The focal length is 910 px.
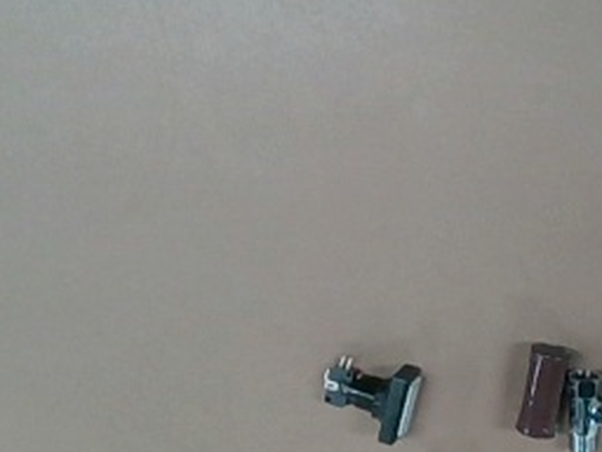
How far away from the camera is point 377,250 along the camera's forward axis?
0.634m

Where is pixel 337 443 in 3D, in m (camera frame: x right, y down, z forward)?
(0.028, 0.158, 0.662)

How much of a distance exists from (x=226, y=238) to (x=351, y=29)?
168 millimetres

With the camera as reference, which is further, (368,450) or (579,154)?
(368,450)

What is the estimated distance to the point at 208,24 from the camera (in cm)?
63.4

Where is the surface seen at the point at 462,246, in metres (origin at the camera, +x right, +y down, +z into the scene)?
(0.111, 0.014, 0.620)

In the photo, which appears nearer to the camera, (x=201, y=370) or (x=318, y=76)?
(x=318, y=76)

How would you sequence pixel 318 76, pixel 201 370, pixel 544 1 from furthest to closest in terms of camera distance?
pixel 201 370
pixel 318 76
pixel 544 1

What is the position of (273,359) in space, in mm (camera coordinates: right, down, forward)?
(-17, 96, 662)

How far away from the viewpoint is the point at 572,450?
61.2 centimetres

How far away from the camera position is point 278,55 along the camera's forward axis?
62.7 cm

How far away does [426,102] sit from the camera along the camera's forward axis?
2.002 feet

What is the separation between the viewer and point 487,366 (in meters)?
0.629

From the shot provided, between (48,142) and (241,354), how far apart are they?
19.9 centimetres

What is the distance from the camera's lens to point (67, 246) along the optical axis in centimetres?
68.2

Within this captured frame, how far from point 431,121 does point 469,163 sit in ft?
0.125

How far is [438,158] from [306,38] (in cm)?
11.8

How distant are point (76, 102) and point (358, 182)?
20.2 centimetres

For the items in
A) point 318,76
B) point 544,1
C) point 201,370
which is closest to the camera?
point 544,1

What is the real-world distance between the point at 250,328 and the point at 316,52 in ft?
0.650

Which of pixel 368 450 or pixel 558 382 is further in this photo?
pixel 368 450

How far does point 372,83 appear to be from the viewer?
61.6 centimetres

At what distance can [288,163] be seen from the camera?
0.637 metres
